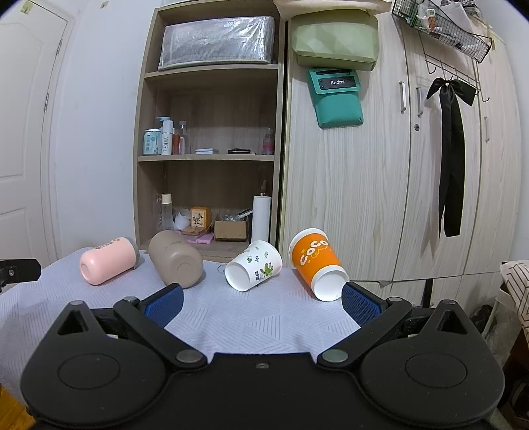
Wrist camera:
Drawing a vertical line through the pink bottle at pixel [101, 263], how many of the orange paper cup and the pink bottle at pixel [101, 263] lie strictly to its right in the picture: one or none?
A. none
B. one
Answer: B
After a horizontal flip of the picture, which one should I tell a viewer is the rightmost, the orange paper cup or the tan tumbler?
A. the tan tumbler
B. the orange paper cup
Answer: A
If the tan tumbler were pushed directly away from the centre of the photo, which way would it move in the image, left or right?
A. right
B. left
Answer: B
